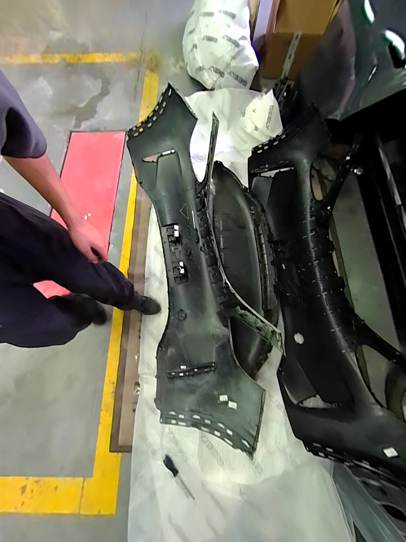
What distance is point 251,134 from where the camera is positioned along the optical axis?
61.20 inches

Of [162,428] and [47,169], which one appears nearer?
[47,169]

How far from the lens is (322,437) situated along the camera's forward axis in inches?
32.18

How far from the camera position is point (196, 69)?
1584 millimetres

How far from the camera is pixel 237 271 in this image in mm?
1236

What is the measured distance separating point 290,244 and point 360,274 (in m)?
0.571

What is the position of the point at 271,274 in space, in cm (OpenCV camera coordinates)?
(43.4, 1.9, 108.4)

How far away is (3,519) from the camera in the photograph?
1.013m

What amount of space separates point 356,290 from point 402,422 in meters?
0.748

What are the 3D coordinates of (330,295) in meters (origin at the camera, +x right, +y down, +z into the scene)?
(0.861, 0.166, 1.153)

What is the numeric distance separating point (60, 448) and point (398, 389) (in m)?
2.045

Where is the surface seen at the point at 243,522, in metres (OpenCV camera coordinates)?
(0.200, 1.222, 0.835)

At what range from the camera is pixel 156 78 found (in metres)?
1.661

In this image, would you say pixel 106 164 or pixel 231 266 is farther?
pixel 106 164

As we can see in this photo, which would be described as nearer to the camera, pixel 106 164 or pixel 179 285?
pixel 179 285

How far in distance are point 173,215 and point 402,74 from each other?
1.408m

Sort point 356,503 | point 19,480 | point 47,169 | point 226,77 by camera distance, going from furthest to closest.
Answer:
point 226,77, point 19,480, point 356,503, point 47,169

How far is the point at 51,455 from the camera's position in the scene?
3.444 ft

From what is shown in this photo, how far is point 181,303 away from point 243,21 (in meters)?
2.153

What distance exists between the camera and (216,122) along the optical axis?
1045 millimetres

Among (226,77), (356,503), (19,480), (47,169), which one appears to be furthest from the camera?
(226,77)

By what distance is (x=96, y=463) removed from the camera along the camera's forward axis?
3.322ft

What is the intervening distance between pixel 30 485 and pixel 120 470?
1.797 feet
